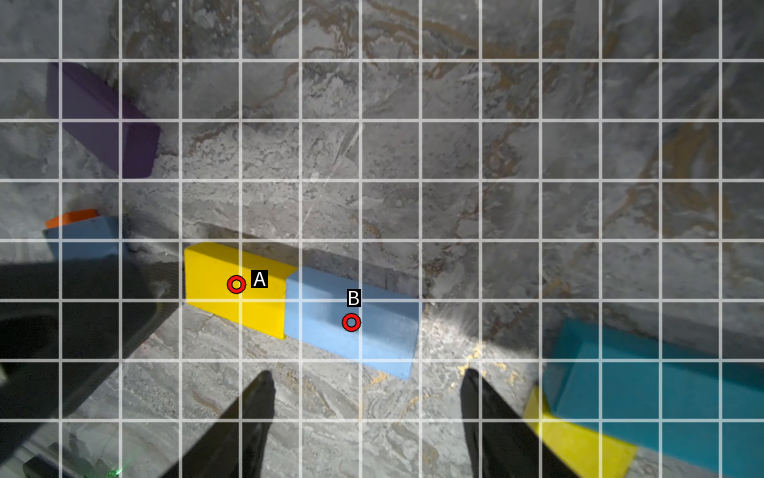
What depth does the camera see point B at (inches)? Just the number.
4.3
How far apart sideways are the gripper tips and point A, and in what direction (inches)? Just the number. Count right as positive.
-2.5
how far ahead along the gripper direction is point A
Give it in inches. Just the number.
1.5
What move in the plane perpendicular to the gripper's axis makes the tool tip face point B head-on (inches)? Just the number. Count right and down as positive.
[-0.4, -0.4]
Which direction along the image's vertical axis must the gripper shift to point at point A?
up
